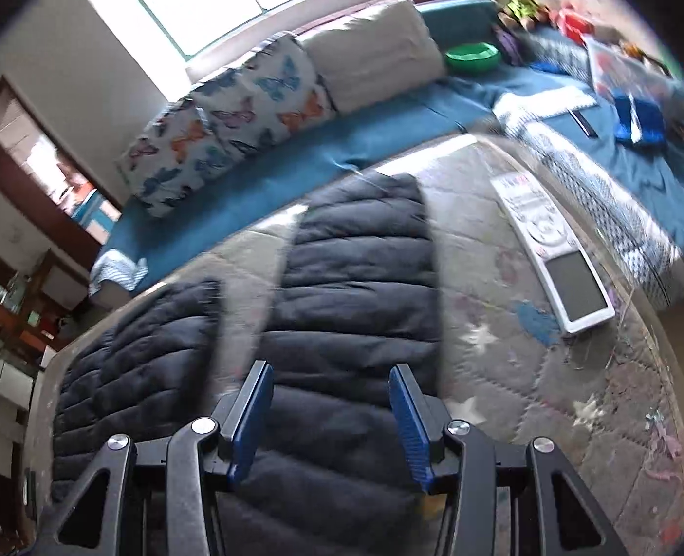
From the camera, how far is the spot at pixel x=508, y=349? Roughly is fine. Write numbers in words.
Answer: Fifteen centimetres
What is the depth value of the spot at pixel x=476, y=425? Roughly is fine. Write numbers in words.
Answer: Fourteen centimetres
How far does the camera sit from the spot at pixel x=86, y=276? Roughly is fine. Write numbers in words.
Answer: One hundred sixty-seven centimetres
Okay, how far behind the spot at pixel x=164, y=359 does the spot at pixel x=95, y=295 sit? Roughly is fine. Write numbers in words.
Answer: Seventy-two centimetres
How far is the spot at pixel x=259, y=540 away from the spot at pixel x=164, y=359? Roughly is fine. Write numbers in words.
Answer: Seventeen centimetres
